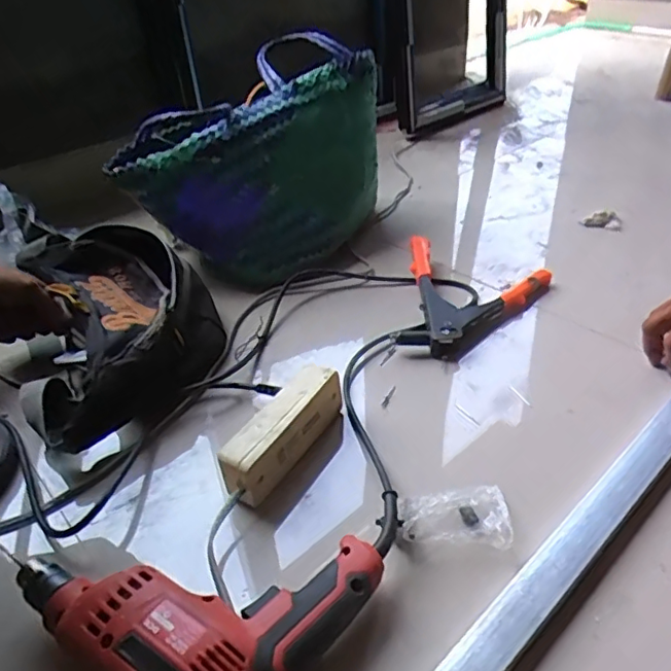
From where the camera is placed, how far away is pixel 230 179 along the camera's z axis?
2.755 feet

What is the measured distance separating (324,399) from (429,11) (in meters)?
1.37

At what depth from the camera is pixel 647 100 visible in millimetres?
1637

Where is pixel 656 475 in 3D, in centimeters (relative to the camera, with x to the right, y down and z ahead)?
(29.6, 13.0, 55.2)

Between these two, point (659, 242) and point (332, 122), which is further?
point (659, 242)

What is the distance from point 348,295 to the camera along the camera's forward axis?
875mm

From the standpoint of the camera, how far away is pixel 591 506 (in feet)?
1.70

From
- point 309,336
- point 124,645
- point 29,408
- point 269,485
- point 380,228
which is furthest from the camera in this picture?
point 380,228

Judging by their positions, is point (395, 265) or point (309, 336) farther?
point (395, 265)

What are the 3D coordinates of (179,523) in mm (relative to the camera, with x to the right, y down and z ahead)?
(-147, 177, 562)

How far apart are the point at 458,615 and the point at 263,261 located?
55.5 cm

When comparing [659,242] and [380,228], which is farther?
[659,242]

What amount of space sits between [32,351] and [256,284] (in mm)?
313

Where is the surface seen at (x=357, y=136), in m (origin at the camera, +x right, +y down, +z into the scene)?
(0.035, -0.315, 0.945)

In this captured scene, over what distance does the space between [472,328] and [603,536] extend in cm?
31.8

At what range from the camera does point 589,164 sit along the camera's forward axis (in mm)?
1607

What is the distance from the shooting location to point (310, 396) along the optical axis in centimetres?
60.4

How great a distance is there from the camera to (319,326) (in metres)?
0.85

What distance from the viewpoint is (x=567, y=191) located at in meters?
1.59

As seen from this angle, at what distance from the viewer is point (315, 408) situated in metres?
0.61

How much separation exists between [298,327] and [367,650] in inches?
18.25

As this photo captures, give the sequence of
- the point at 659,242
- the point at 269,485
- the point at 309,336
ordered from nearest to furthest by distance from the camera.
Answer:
the point at 269,485 < the point at 309,336 < the point at 659,242

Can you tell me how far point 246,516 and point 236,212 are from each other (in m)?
0.44
